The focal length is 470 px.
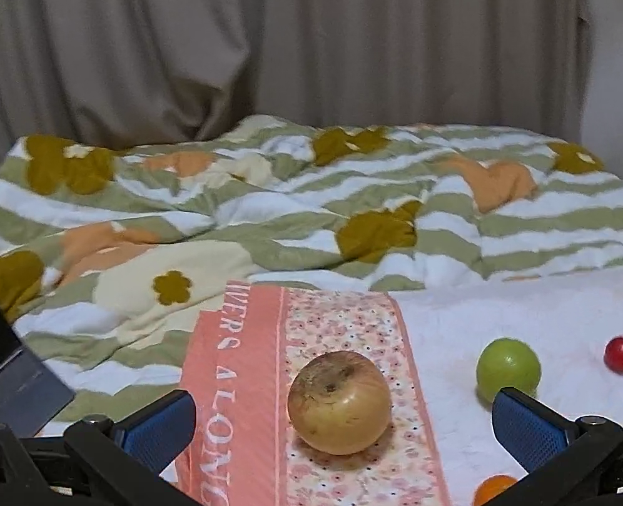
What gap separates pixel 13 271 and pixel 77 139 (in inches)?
27.08

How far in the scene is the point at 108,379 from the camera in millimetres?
645

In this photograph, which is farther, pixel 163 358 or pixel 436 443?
pixel 163 358

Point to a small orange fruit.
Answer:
(493,488)

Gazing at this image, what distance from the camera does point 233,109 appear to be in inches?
55.80

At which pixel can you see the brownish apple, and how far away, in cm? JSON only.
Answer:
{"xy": [339, 403], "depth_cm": 28.9}

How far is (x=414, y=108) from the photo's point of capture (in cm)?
148.5

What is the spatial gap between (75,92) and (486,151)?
1217 millimetres

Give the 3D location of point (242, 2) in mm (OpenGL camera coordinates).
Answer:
(-214, 742, -1234)

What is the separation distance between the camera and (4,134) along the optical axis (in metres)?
1.312

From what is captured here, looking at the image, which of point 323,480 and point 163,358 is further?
point 163,358

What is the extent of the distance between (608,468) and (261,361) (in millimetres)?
337

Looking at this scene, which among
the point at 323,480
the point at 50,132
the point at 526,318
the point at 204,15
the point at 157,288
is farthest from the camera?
the point at 50,132

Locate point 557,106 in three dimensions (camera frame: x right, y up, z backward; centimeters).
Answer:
(84.8, 53.2, -142.4)

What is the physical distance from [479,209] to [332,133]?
1.746 feet

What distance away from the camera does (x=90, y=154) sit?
101.5cm

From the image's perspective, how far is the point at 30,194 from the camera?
959 mm

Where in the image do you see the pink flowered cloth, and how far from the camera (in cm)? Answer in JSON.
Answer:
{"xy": [344, 315], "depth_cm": 44.2}

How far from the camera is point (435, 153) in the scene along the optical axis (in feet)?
3.752

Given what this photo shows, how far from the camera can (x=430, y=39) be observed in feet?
4.448

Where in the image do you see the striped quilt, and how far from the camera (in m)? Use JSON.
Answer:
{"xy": [319, 209], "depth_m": 0.957}
